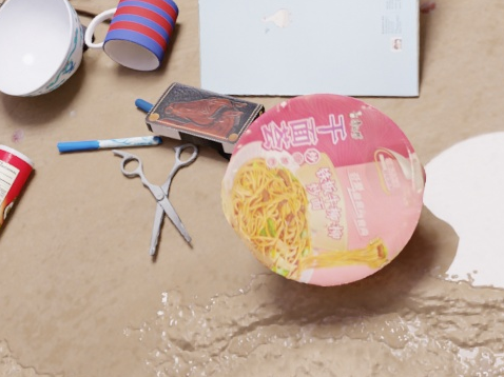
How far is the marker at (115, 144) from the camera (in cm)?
116.4
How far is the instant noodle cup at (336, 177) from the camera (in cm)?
92.7
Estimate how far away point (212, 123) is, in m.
1.087
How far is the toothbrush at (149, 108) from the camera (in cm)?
111.9
